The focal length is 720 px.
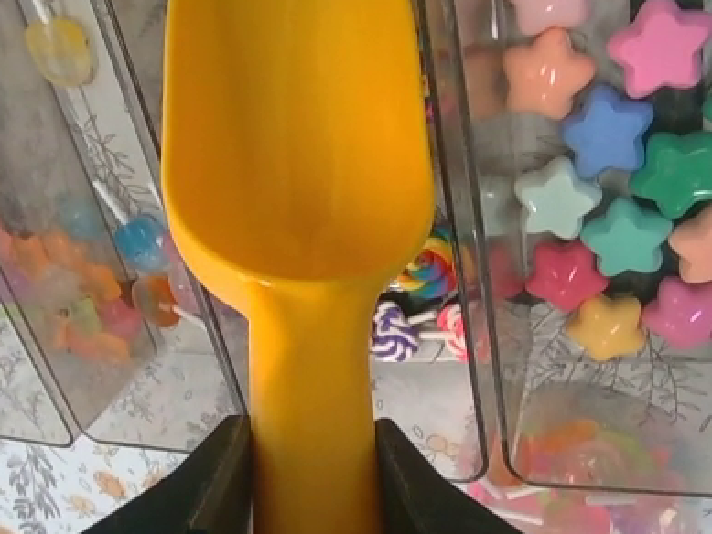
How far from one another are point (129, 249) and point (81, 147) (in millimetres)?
44

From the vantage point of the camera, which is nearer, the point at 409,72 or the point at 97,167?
the point at 409,72

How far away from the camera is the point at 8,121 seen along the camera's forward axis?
0.28 metres

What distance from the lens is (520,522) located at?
25.1 cm

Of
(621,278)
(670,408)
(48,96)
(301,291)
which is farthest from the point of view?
(48,96)

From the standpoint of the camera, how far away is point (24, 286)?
0.32m

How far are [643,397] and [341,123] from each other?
15.5 cm

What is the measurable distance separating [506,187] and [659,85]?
0.05 metres

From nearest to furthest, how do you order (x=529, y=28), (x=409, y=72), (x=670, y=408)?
(x=409, y=72)
(x=529, y=28)
(x=670, y=408)

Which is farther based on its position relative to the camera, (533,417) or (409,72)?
(533,417)

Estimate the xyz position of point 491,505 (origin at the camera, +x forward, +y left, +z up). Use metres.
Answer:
(0.255, -0.049, -0.086)

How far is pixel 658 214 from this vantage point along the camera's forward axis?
207mm

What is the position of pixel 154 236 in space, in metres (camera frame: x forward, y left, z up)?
(0.283, 0.080, 0.012)

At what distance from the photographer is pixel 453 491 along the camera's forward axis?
99 millimetres

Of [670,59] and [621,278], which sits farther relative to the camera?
[621,278]

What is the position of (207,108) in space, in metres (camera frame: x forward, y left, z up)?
(0.157, 0.032, 0.034)

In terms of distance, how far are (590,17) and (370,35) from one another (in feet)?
0.20

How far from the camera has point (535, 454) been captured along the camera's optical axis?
244mm

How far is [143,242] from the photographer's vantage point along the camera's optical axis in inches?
11.28

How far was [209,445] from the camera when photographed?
0.390 ft

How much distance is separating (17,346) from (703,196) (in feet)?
1.02

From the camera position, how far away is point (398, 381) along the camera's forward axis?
281mm

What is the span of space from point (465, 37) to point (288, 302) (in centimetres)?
10.3
